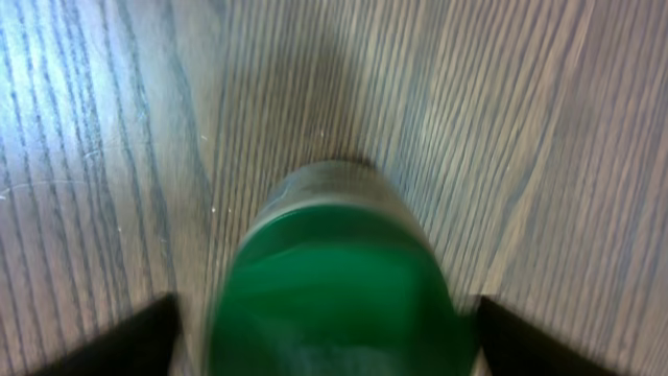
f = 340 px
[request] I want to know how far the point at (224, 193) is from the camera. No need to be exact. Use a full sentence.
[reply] From the lens, the point at (224, 193) is about 6 in away.
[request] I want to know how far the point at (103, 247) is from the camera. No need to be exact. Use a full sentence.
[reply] From the lens, the point at (103, 247) is about 6 in away.
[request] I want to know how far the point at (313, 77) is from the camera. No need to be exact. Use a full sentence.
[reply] From the lens, the point at (313, 77) is about 6 in away.
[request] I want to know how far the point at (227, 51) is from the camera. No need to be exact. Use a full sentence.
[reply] From the lens, the point at (227, 51) is about 6 in away.
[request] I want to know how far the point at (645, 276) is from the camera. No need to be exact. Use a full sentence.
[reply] From the lens, the point at (645, 276) is about 8 in away.
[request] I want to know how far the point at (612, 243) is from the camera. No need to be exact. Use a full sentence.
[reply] From the lens, the point at (612, 243) is about 8 in away.
